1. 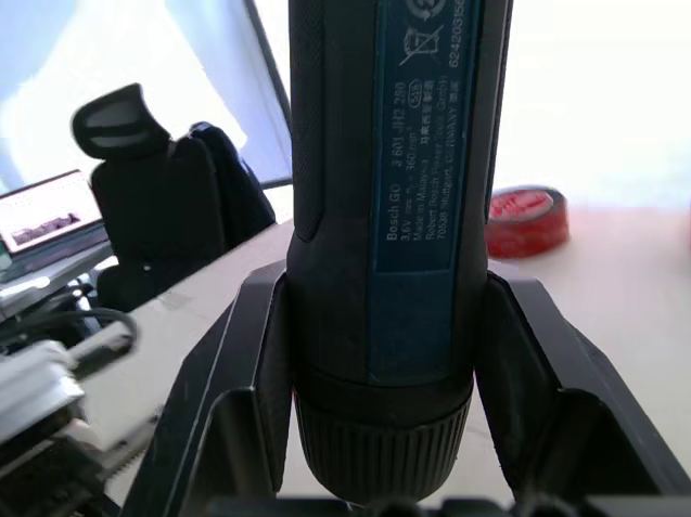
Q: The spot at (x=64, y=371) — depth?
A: 151mm from the camera.
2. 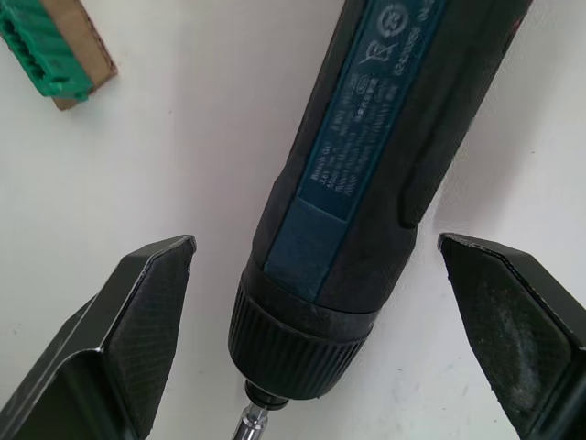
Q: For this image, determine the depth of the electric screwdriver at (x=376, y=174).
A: Roughly 74mm.
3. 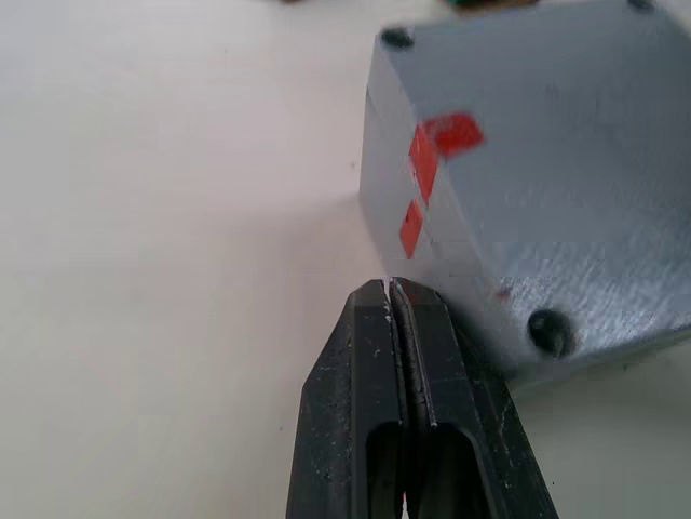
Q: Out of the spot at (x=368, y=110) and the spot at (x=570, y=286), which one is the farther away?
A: Farther: the spot at (x=368, y=110)
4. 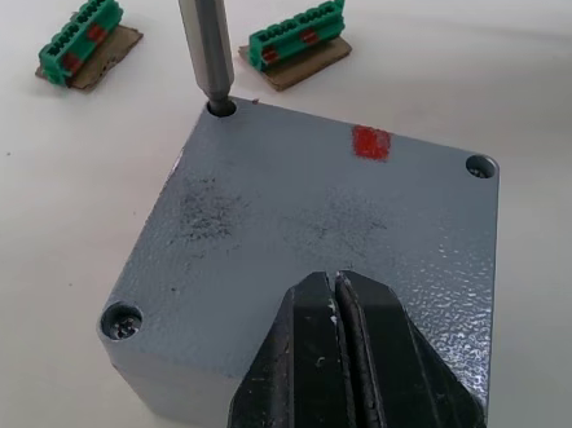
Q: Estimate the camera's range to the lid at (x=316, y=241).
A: Roughly 108mm from the viewpoint.
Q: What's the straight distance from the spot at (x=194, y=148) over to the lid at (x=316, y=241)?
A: About 36mm.
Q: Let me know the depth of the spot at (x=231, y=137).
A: Roughly 122mm from the viewpoint.
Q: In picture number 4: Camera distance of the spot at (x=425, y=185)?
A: Close to 119mm.
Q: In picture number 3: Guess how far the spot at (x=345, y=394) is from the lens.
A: I'd estimate 63mm.
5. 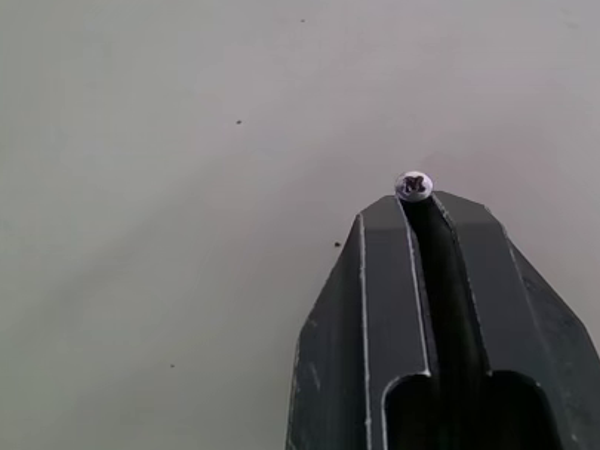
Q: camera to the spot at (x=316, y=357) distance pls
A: Maybe 65mm.
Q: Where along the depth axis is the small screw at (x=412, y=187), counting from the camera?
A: The depth is 91mm.
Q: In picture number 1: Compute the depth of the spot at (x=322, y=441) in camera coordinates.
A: It's about 86mm away.
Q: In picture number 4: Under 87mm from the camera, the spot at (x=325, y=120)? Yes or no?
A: no
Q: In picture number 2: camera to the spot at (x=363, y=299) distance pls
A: Around 88mm.
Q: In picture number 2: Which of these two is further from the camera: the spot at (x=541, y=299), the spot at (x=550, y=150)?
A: the spot at (x=550, y=150)
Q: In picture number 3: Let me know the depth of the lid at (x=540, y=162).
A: The depth is 73mm.
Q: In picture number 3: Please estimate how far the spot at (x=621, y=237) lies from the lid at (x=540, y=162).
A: I'd say 18mm.
